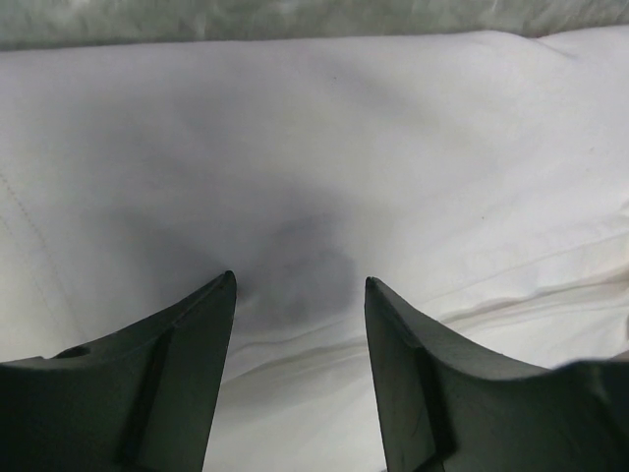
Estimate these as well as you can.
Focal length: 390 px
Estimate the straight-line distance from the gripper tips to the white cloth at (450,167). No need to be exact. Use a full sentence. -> From the fingertips, the distance to the white cloth at (450,167) comes to 88 mm.
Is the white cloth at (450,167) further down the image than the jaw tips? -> No.
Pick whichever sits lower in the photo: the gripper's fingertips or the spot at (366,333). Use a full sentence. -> The spot at (366,333) is lower in the photo.
